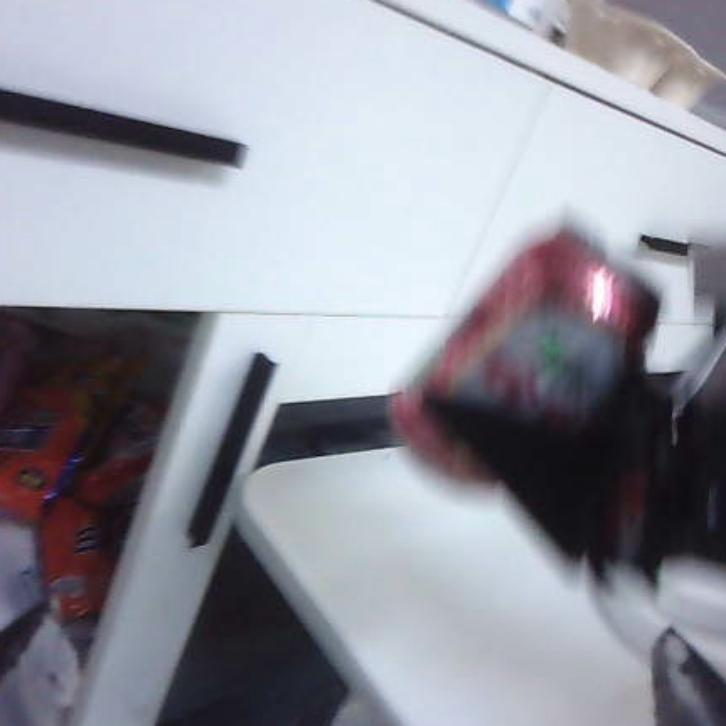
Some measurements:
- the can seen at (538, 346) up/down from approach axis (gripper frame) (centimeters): down by 6
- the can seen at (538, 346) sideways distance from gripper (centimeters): right by 5
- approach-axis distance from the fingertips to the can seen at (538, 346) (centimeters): 17
